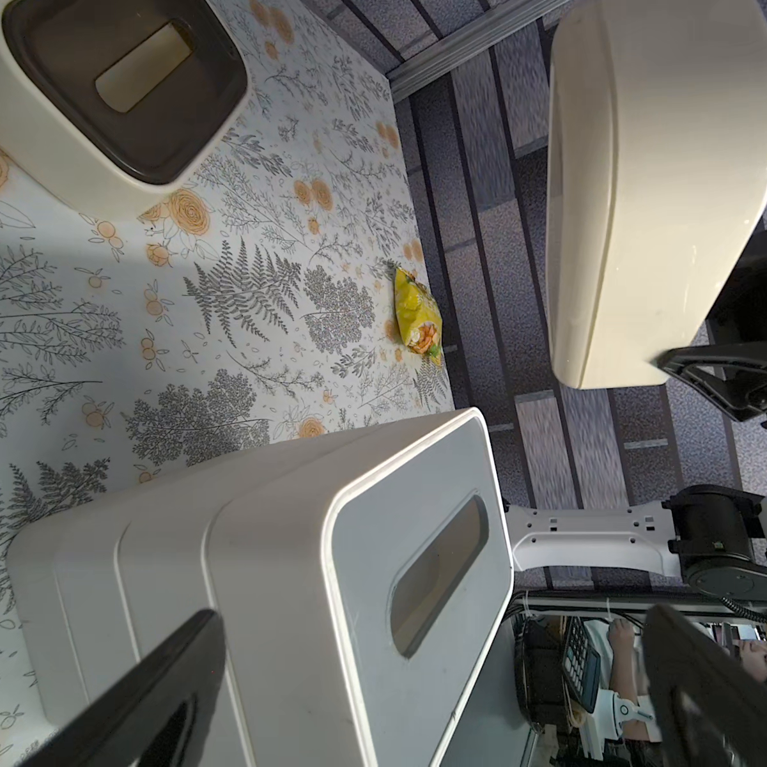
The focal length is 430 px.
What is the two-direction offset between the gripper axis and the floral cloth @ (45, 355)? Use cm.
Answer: Left by 24.8 cm, down by 2.4 cm.
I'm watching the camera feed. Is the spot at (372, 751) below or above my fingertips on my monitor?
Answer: Below.
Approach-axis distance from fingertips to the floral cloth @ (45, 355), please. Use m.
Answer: 0.194 m.
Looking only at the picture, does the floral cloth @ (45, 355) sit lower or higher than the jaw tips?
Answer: Higher.
